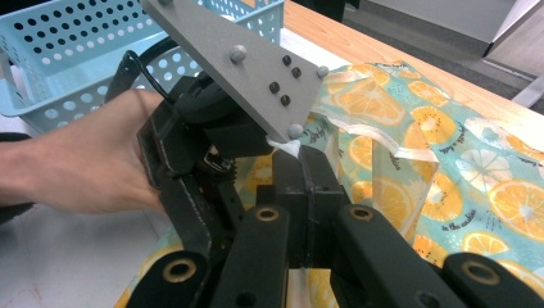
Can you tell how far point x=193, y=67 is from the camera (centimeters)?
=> Roughly 29.5 centimeters.
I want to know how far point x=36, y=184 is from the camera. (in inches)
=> Roughly 6.5 inches.
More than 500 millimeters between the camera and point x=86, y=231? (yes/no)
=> No.
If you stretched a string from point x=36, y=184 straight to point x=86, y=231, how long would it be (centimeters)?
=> Roughly 9.3 centimeters.
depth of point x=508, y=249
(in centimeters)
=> Roughly 20.5 centimeters.
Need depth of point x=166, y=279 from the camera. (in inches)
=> Roughly 2.2 inches.
